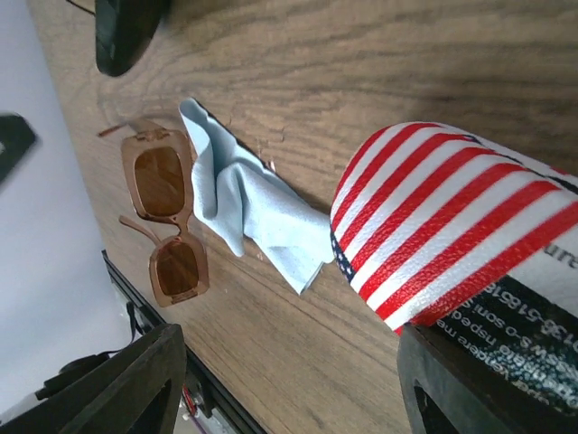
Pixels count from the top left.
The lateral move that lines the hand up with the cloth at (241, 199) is 30 millimeters left.
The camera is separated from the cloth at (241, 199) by 208 millimeters.
